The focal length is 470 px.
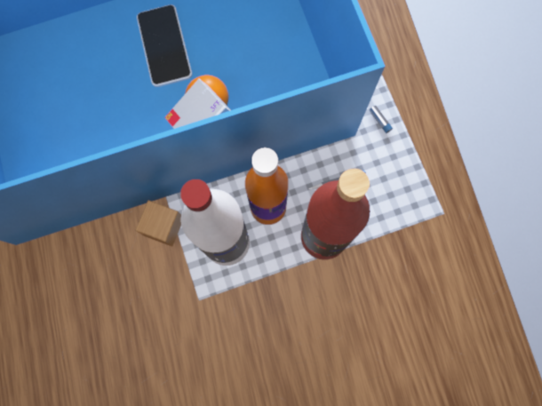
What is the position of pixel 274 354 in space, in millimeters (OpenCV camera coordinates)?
(6, 235, 715)

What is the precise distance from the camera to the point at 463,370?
0.707m

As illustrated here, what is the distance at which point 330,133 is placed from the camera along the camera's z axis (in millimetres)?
752

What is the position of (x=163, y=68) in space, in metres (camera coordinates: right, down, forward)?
(-0.189, -0.236, 0.826)

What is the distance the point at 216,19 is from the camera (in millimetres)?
858

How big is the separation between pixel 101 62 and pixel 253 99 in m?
0.284

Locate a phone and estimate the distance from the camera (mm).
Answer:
(163,45), 837 mm

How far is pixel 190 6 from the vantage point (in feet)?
2.839

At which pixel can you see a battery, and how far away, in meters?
(380, 119), 0.794 meters

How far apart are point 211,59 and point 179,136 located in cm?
30.9

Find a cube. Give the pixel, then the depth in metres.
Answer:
[159, 223], 0.715 metres

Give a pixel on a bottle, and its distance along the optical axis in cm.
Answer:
(336, 215), 53.3 cm

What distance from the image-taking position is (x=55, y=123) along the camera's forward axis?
81.2 centimetres

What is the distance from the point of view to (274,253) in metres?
0.754

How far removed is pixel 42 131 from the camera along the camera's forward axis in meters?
0.809

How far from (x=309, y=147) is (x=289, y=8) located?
27.3cm

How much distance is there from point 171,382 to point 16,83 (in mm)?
594

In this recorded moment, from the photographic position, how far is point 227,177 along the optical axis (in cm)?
78.6
